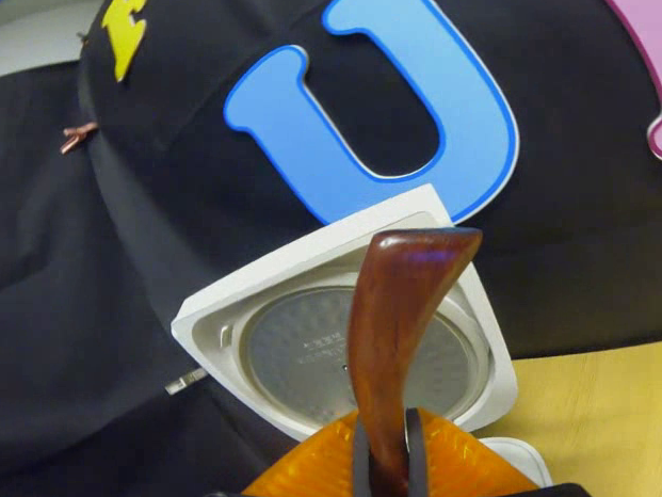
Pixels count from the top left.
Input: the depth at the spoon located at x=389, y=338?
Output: 83 mm
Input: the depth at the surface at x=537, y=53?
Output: 203 mm
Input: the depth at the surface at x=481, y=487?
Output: 63 mm
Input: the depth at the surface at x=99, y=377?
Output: 518 mm
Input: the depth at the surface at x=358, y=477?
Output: 77 mm
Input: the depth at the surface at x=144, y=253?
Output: 524 mm
